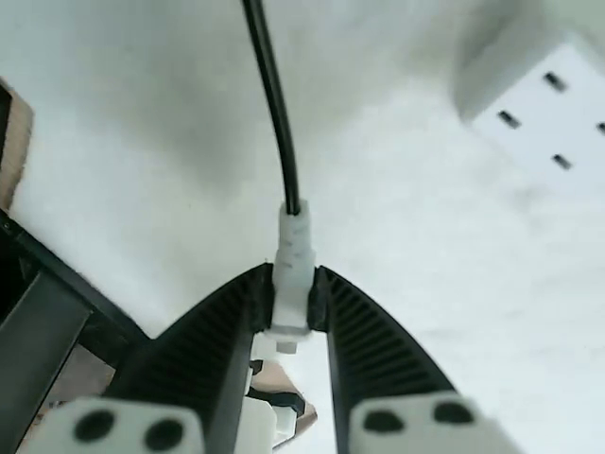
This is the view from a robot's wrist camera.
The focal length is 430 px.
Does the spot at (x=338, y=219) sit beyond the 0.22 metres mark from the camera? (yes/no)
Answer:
No.
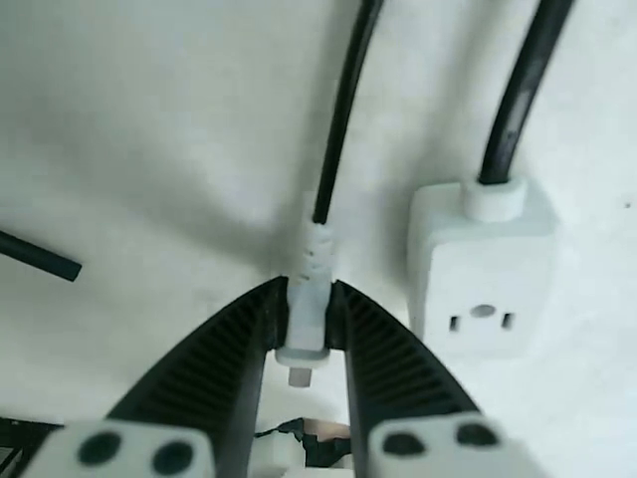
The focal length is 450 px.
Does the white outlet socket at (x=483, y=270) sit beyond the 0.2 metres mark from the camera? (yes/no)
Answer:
No.
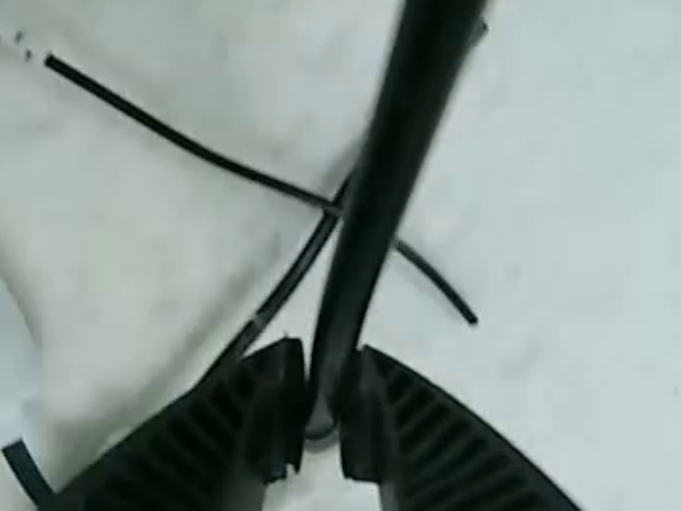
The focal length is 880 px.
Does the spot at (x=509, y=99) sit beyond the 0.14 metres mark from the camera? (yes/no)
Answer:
Yes.
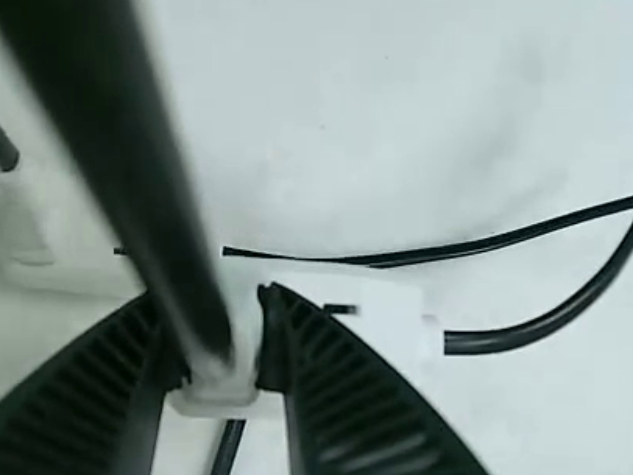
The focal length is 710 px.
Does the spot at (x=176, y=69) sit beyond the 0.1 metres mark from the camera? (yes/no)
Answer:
Yes.
